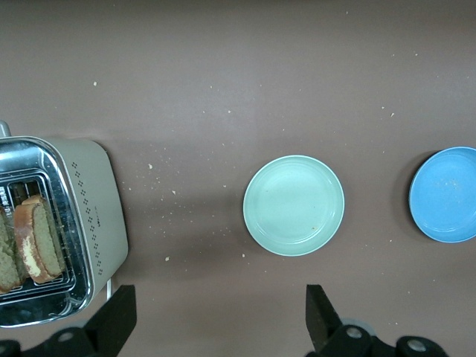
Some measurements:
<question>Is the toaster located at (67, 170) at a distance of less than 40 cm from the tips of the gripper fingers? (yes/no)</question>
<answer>Yes</answer>
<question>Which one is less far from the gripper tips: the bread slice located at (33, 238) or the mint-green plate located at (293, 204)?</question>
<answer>bread slice</answer>
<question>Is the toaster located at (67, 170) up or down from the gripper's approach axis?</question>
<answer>Up</answer>
